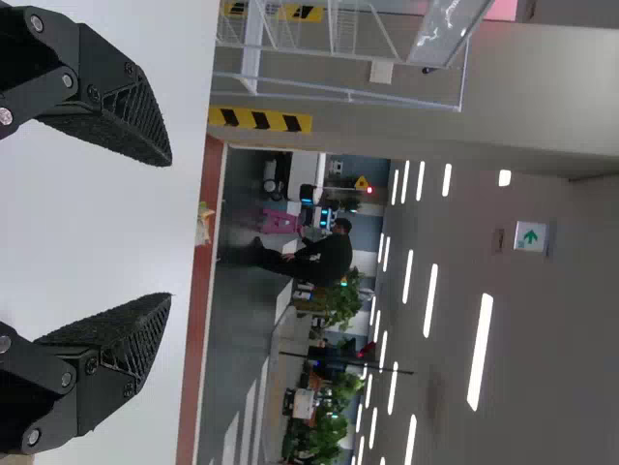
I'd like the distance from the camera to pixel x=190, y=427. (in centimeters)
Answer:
The depth is 315.5 centimeters.
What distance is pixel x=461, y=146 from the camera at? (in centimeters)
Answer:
223.8 centimeters.
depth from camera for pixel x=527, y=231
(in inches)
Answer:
Around 117.9 inches.
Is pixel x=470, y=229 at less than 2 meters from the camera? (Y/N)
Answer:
N.
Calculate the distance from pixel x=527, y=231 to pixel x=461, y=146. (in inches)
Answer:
My estimate is 48.5 inches.
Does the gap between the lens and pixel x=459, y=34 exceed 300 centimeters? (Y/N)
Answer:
N.
